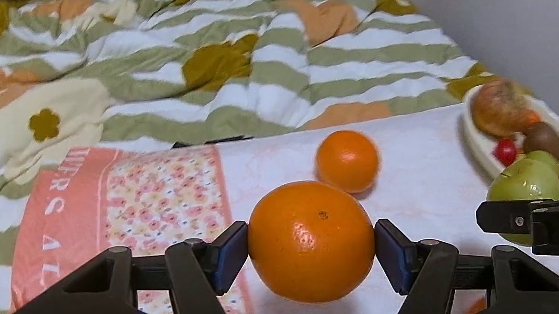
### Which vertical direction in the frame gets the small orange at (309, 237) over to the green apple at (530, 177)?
Up

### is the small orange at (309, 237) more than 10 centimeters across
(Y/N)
N

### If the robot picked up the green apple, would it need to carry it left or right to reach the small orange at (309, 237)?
Left

